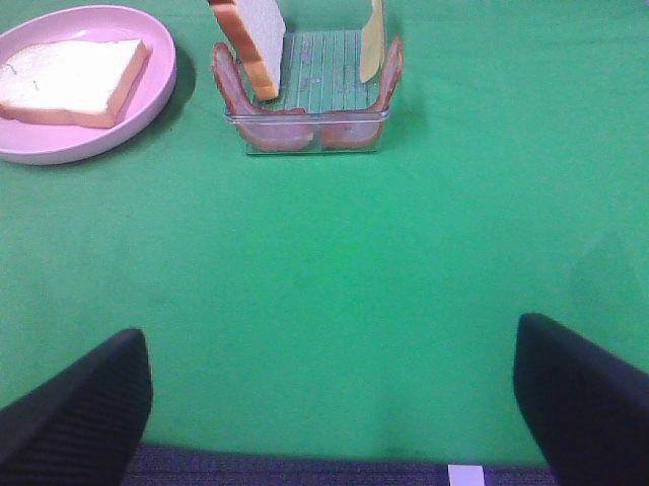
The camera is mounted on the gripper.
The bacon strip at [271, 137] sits 31.9 cm from the gripper's fingertips.
